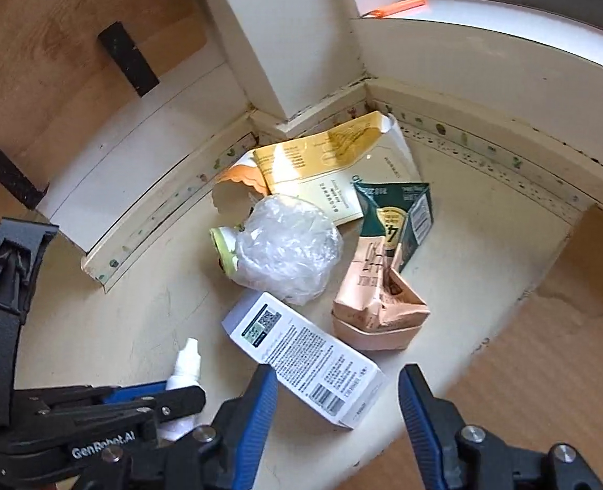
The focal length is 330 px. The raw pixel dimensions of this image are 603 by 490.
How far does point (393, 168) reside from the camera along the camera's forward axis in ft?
0.788

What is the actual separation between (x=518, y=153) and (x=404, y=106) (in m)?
0.123

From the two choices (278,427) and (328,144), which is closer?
(278,427)

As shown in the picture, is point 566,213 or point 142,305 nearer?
point 566,213

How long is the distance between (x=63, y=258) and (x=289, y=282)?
466 millimetres

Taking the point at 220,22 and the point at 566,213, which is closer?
the point at 566,213

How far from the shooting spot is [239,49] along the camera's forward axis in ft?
0.878

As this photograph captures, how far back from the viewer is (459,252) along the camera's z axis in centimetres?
19.8

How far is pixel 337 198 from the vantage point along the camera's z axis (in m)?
0.250

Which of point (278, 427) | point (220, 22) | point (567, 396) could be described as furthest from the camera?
point (220, 22)

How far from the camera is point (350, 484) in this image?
0.133 m

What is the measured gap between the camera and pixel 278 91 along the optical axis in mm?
284

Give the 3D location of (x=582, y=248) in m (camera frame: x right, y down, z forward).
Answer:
(0.176, -0.004, 0.149)

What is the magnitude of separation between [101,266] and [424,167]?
1.188ft

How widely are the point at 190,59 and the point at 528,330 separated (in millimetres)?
379

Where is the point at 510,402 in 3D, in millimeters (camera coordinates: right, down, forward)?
(105, 77, 125)

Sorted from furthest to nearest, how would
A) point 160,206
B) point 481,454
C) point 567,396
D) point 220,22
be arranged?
point 160,206
point 220,22
point 567,396
point 481,454

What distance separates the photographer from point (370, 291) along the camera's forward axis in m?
0.158

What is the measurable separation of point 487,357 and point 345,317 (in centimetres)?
8.0

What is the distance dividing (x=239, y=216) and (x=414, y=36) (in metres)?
0.217

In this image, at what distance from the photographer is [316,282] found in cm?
19.8

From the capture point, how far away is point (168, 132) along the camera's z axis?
1.068 ft

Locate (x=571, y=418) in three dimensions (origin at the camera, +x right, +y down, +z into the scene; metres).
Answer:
(0.135, 0.084, 0.103)
